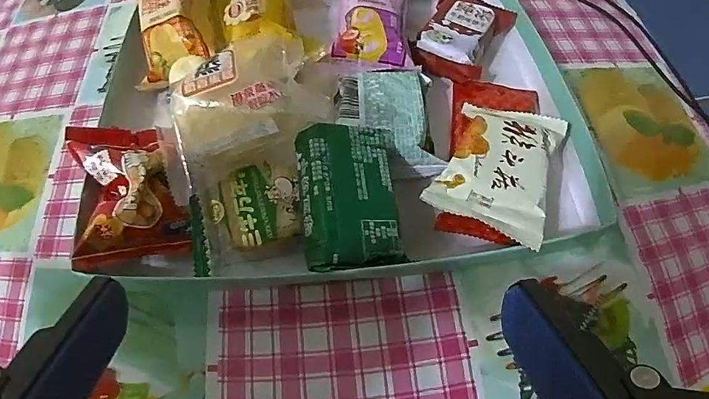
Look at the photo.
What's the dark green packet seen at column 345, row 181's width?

I'd say 4.4 cm.

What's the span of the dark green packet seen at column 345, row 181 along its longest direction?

Somewhere around 7.0 cm.

